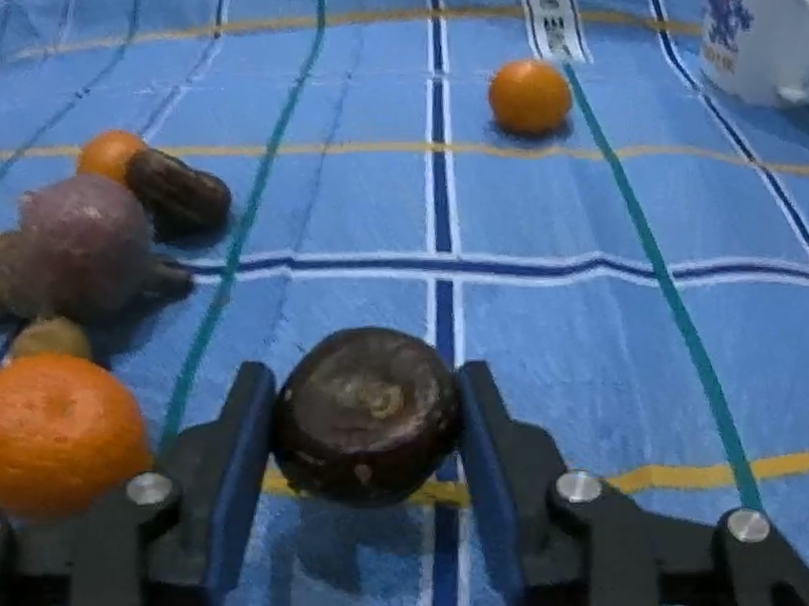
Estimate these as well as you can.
If the photo were rotated 180 degrees, would the smaller orange near (109, 150) be to the left or right of the dark oblong fruit near (368, 411)?
right
Which would a tape measure from the camera show a smaller reading for, the dark oblong fruit near (368, 411) or the white mug near (775, 34)?
the dark oblong fruit
Is the white mug near (775, 34) the wrong answer to 'which is more to the right in this image, the white mug near (775, 34) or the dark oblong fruit near (368, 411)?'
no
Moving your eyes upward from the bottom of the picture, which do you hit first: the small orange near (56, 433) or the smaller orange near (109, 150)?
the small orange
If paint floods the photo upward from the bottom, does the dark oblong fruit near (368, 411) stay clear of it longer than the white mug near (775, 34)?
no
In a top-to-bottom list of what's in the photo, would the small orange near (56, 433) be placed after the white mug near (775, 34)?
yes
